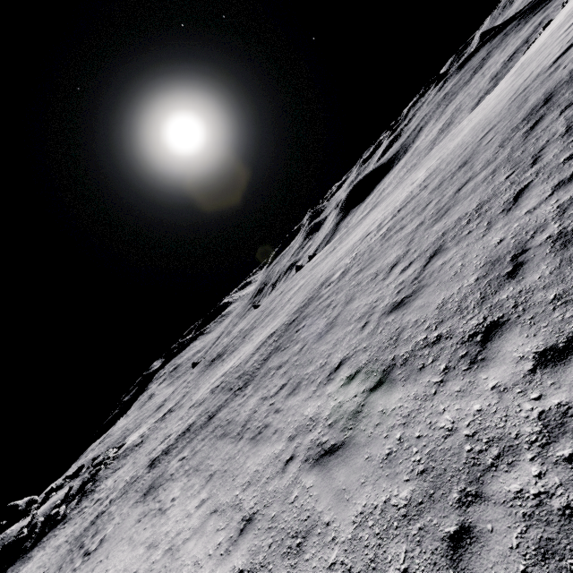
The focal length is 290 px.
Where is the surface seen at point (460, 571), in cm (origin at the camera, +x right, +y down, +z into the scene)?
(158, 259, 261)

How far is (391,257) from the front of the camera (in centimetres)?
1105

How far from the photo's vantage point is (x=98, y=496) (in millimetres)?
26172

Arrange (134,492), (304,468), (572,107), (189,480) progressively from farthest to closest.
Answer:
(134,492) → (189,480) → (572,107) → (304,468)

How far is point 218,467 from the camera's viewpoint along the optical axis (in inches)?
370

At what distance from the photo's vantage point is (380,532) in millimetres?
3473

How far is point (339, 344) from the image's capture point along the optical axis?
8977 mm

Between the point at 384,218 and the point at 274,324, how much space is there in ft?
37.5

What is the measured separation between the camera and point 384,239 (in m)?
14.0

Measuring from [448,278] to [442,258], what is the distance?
115 cm

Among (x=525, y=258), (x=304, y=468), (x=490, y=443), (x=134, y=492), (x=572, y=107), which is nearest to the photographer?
(x=490, y=443)

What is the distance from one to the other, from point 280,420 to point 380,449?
4.44m

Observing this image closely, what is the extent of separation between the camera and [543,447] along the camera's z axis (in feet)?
9.16

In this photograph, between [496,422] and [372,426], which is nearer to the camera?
[496,422]

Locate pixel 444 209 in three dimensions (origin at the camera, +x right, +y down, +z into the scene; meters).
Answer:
(5.46, -2.64, 9.90)

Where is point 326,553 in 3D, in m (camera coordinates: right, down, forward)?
(0.53, 3.59, 3.84)

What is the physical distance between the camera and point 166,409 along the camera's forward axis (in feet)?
133

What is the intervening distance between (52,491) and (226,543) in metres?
50.2

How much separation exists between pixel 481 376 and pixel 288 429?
5054 millimetres

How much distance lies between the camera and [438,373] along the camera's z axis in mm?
4656

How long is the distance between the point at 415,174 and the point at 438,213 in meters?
13.9

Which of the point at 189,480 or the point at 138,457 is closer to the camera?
the point at 189,480
